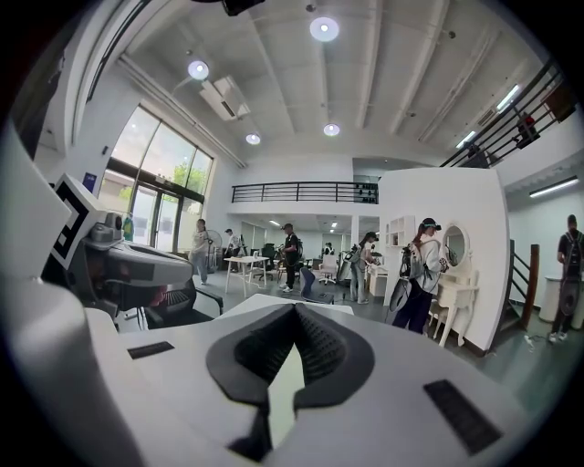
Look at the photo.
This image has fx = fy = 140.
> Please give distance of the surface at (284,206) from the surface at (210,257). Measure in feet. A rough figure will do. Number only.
11
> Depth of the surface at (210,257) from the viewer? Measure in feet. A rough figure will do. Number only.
15
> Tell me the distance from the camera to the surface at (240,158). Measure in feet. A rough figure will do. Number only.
20
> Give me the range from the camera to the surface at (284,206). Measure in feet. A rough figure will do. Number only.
18
